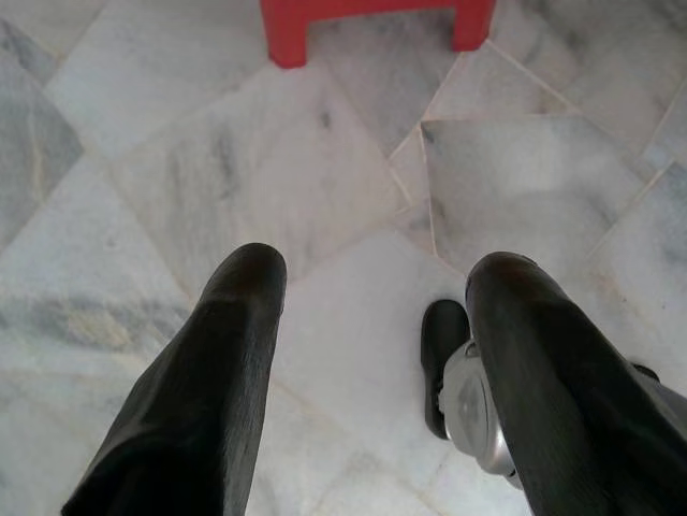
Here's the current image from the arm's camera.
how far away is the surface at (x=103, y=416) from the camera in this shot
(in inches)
I'd estimate 25 inches.
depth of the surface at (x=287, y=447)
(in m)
Close to 0.63 metres.
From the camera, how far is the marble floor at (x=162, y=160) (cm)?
67 centimetres.
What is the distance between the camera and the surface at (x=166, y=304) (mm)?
Roughly 650 millimetres.
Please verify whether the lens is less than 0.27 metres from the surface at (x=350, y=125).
no
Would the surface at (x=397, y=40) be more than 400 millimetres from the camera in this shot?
yes
